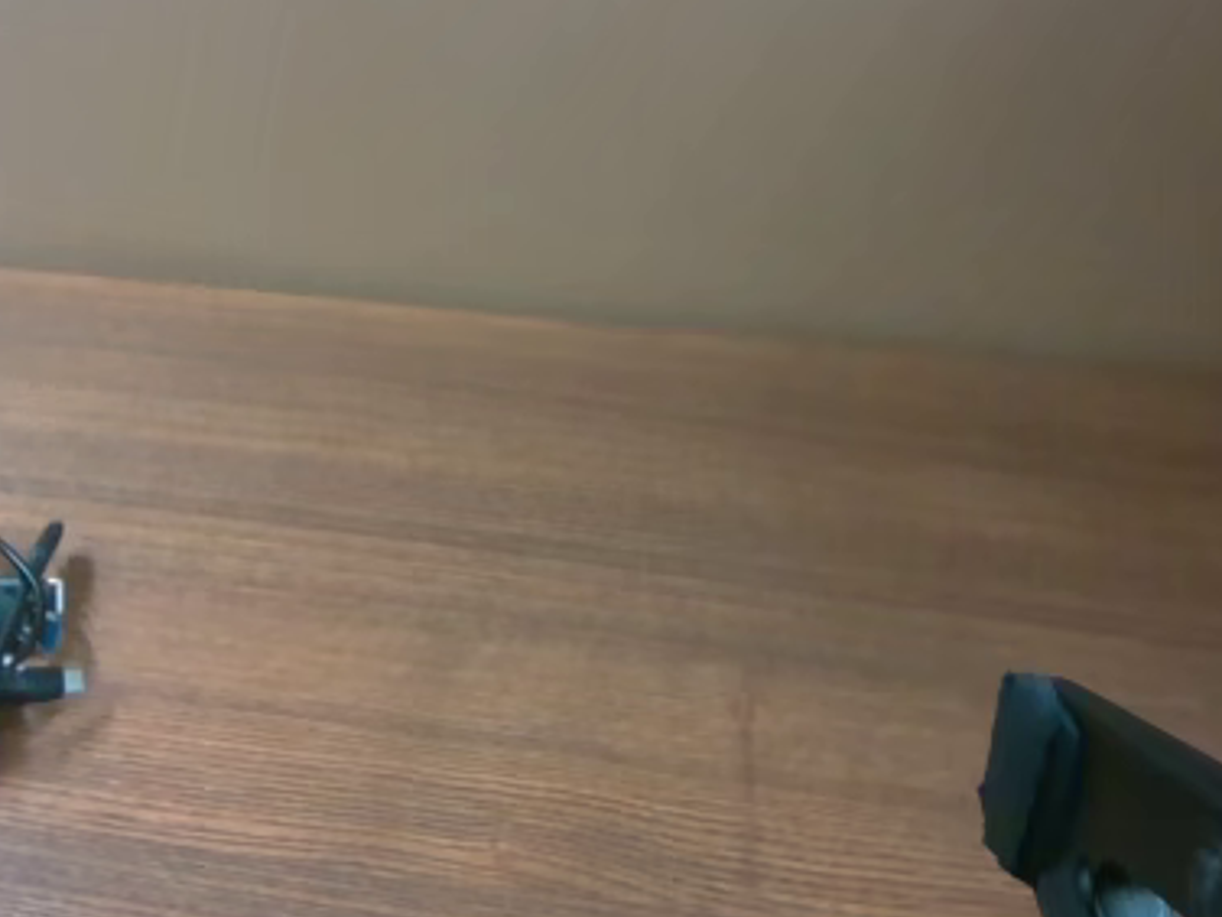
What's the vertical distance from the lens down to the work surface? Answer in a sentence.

The camera is at 261 mm.

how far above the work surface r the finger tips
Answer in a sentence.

The tips are 189 mm up.

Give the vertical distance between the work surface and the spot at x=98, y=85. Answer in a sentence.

It's 115 mm up.

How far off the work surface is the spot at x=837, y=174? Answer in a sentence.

It's 98 mm up.

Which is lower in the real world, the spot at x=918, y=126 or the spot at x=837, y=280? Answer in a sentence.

It's the spot at x=837, y=280.

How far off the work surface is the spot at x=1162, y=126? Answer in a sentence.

It's 141 mm up.

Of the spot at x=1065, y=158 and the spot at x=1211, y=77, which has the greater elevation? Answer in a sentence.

The spot at x=1211, y=77 is higher.

